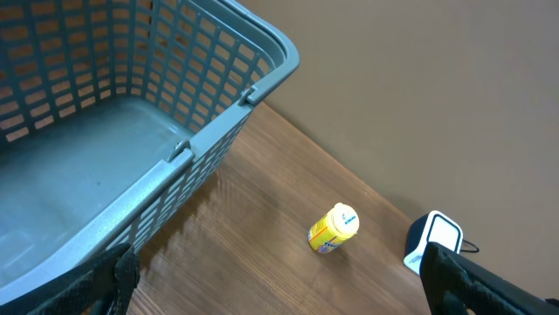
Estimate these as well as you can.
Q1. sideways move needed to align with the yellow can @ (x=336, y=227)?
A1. right 94 mm

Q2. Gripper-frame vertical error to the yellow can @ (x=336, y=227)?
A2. down 238 mm

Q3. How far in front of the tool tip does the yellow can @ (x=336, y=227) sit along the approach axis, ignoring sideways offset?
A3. around 302 mm

